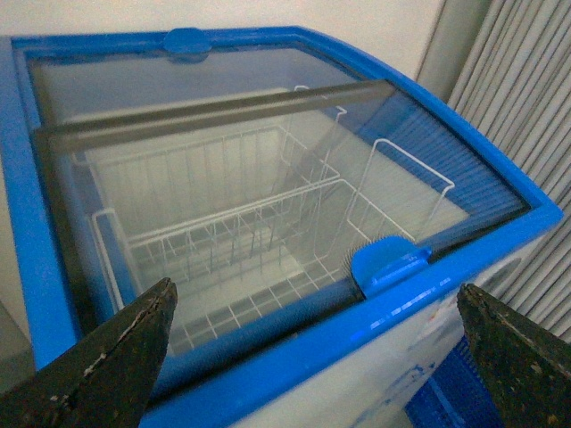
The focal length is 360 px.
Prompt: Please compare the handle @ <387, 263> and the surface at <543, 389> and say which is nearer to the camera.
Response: the surface at <543, 389>

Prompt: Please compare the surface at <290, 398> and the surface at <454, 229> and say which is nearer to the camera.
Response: the surface at <290, 398>

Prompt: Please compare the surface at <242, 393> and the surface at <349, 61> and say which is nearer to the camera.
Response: the surface at <242, 393>

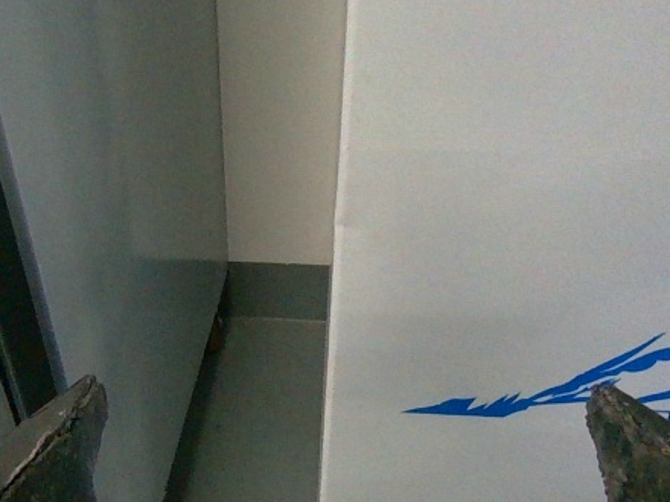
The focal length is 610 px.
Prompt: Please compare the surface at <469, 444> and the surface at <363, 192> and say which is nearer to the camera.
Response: the surface at <363, 192>

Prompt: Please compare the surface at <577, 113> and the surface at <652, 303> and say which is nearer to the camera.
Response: the surface at <577, 113>

